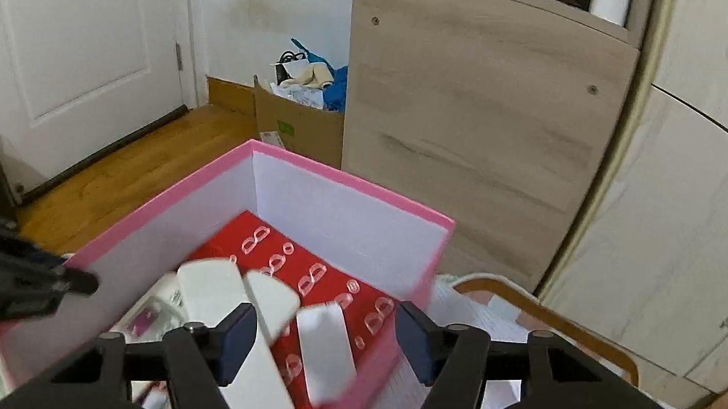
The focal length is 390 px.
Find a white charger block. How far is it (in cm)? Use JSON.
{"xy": [322, 329], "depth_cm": 28.7}
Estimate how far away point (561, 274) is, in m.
0.565
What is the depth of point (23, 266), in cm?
15.5
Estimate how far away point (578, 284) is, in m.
0.548
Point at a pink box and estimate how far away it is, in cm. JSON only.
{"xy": [371, 233], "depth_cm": 32.6}
